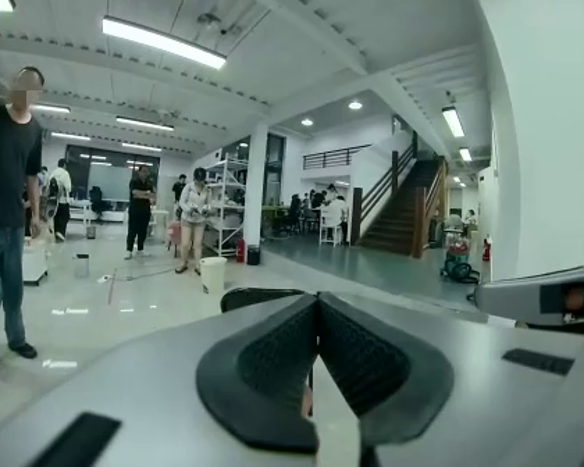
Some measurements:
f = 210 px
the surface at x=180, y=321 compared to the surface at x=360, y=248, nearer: the surface at x=180, y=321
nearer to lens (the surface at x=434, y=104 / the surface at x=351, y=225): the surface at x=434, y=104
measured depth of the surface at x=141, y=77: 2.02 m
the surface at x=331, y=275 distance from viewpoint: 2.62 m
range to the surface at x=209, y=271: 2.46 m
